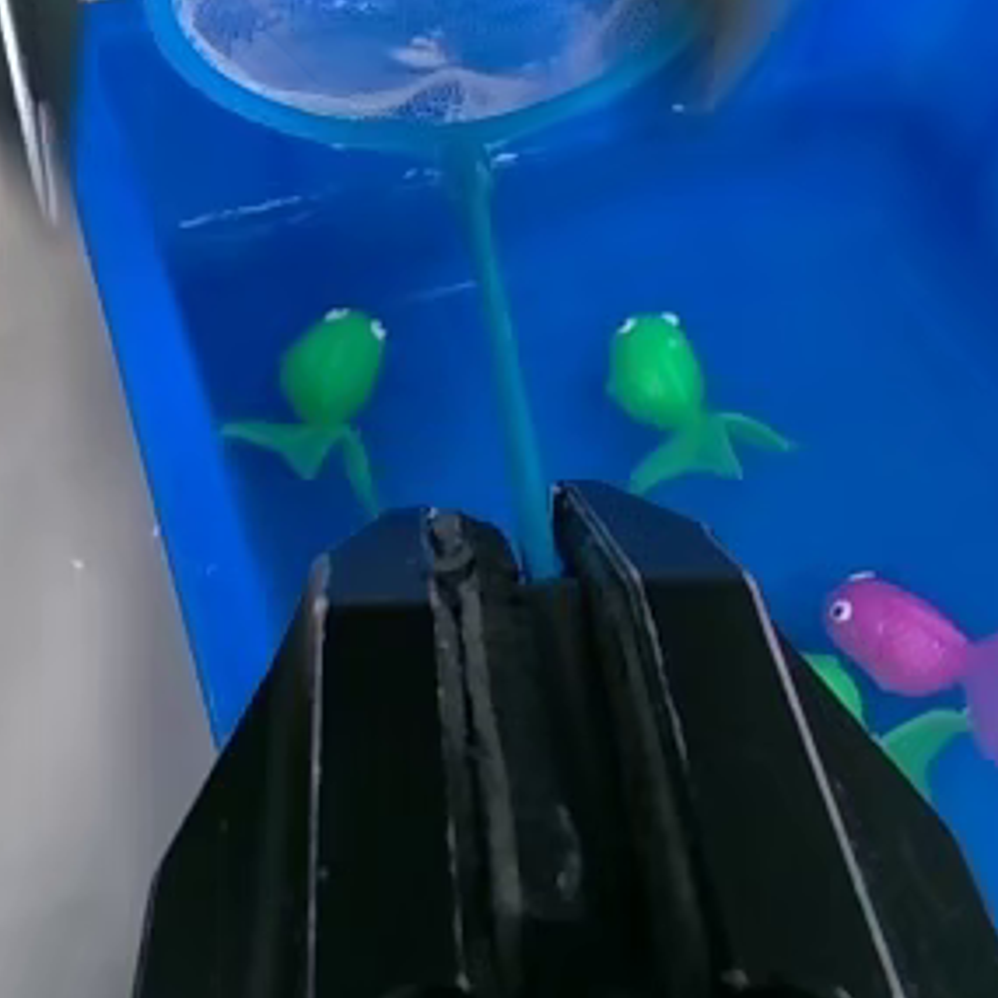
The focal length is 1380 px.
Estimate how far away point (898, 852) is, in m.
0.062
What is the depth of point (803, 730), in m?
0.066
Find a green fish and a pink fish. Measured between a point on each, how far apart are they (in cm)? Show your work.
Green fish: pixel (656, 379), depth ~ 24.3 cm
Pink fish: pixel (880, 625), depth ~ 22.1 cm
Offset in the image plane ~ 5.2 cm
Depth offset = 24.3 - 22.1 = 2.2 cm
Distance = sqrt(offset in the image plane**2 + depth offset**2) = sqrt(5.2**2 + 2.2**2) = 5.6 cm
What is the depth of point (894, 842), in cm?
6.2
